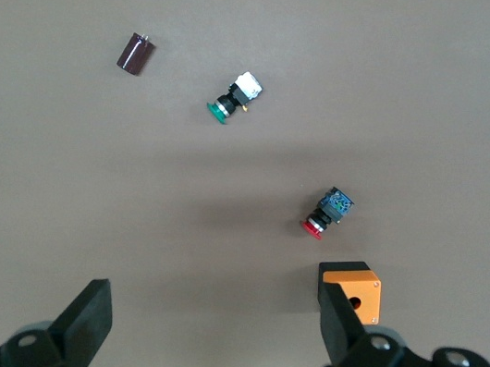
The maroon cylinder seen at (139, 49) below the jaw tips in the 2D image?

no

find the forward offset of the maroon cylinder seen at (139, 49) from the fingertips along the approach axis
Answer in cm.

about 35.0 centimetres

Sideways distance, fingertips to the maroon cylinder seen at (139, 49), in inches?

left by 5.0 inches

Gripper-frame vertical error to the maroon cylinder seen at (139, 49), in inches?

up by 6.8 inches

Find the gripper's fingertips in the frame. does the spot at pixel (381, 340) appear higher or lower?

lower

